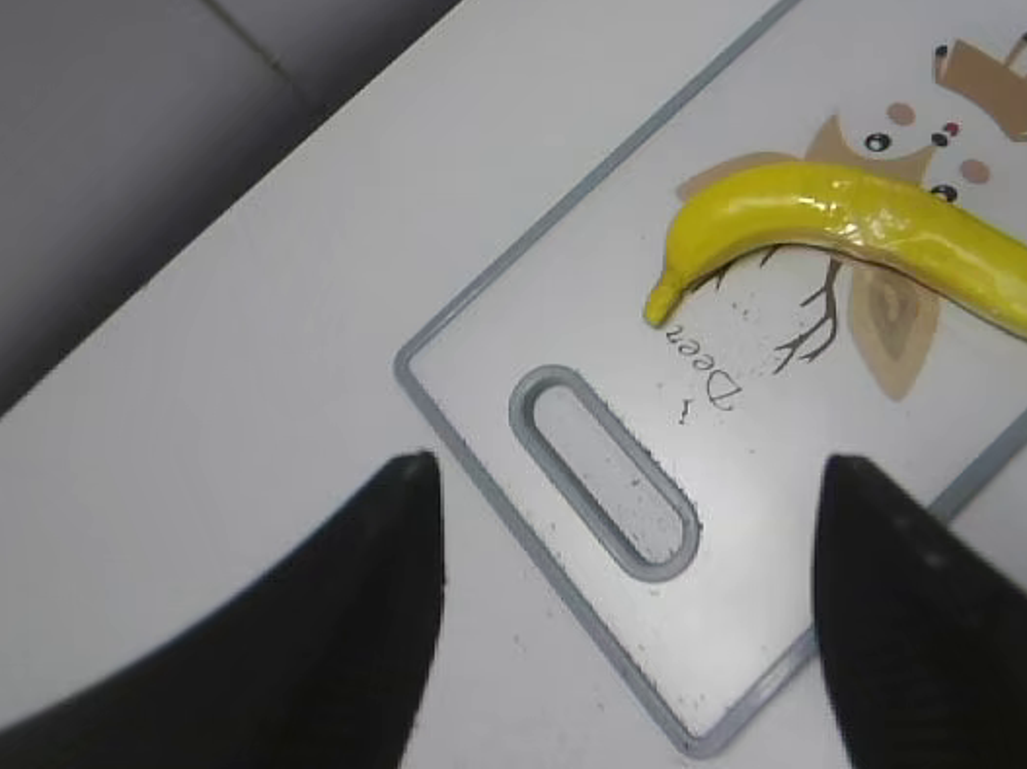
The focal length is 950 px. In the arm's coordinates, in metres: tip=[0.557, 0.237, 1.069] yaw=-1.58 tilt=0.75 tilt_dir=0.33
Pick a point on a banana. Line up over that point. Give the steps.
Banana: pixel (840, 209)
Where the gripper would land: (830, 594)
Error right in the image ≈ 0.018 m
Error up in the image ≈ 0.152 m
Image right, in the arm's axes = (cos(yaw), sin(yaw)) = (cos(-1.58), sin(-1.58)) = (-0.009, -1.000)
Image up, in the arm's axes = (-sin(yaw), cos(yaw)) = (1.000, -0.009)
Move = error right · image right + error up · image up = 0.018 · (-0.009, -1.000) + 0.152 · (1.000, -0.009) = (0.152, -0.019) m
New position = tip + move = (0.557, 0.237) + (0.152, -0.019) = (0.709, 0.218) m
Length of the move = √(0.152² + (-0.019)²) = 0.153 m
Lined up before moving (within 0.02 m)? 0.153 ≥ 0.02, so no
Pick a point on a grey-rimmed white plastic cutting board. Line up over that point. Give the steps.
Grey-rimmed white plastic cutting board: pixel (667, 514)
Where the gripper would land: (830, 594)
Error right in the image ≈ -0.067 m
Error up in the image ≈ 0.032 m
Image right, in the arm's axes = (cos(yaw), sin(yaw)) = (cos(-1.58), sin(-1.58)) = (-0.009, -1.000)
Image up, in the arm's axes = (-sin(yaw), cos(yaw)) = (1.000, -0.009)
Move = error right · image right + error up · image up = -0.067 · (-0.009, -1.000) + 0.032 · (1.000, -0.009) = (0.033, 0.067) m
New position = tip + move = (0.557, 0.237) + (0.033, 0.067) = (0.590, 0.304) m
Length of the move = √(0.033² + 0.067²) = 0.075 m
Lined up before moving (within 0.02 m)? 0.075 ≥ 0.02, so no
